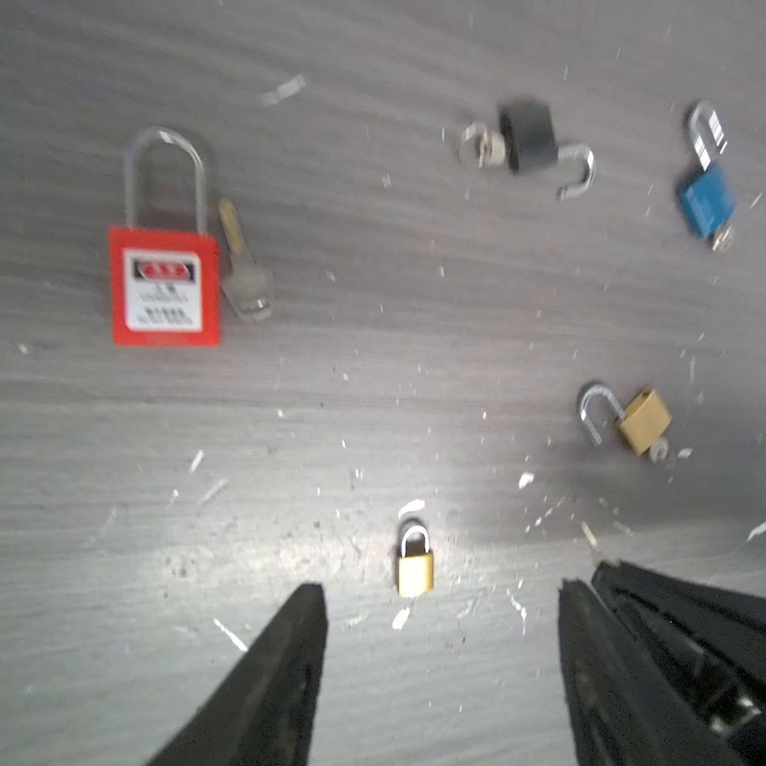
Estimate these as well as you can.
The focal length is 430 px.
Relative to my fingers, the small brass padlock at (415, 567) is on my left.
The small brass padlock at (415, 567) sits 24.1 centimeters from the camera.
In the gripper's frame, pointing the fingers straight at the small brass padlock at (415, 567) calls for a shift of 1.1 centimeters left and 11.4 centimeters down.
